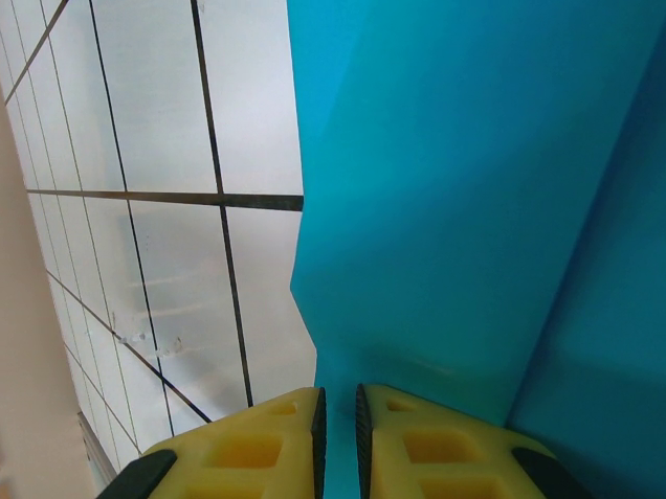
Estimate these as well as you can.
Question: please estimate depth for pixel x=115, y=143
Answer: About 20.1 centimetres.

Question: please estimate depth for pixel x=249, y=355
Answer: About 14.0 centimetres.

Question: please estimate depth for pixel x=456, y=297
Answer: About 7.1 centimetres.

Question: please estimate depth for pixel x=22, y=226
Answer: About 52.3 centimetres.

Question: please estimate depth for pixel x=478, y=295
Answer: About 6.8 centimetres.

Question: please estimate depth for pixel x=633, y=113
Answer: About 4.9 centimetres.

